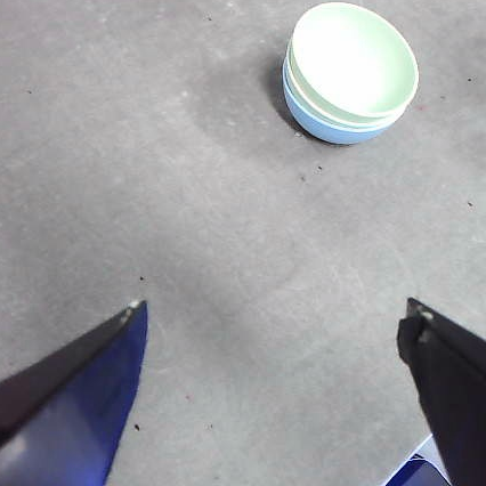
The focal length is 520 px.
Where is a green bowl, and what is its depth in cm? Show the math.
Location: (351, 61)
Edge pixels: (290, 56), (417, 65)
Span in pixels = sqrt((417 - 290)^2 + (65 - 56)^2) = 127 px
True span: about 14.1 cm
Distance = focal length * true span / span in pixels = 520 * 14.1 / 127 = 57.7 cm
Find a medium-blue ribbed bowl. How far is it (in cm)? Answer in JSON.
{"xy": [306, 115], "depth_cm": 54.3}
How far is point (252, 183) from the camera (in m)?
0.533
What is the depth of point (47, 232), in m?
0.471
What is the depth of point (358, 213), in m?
0.537
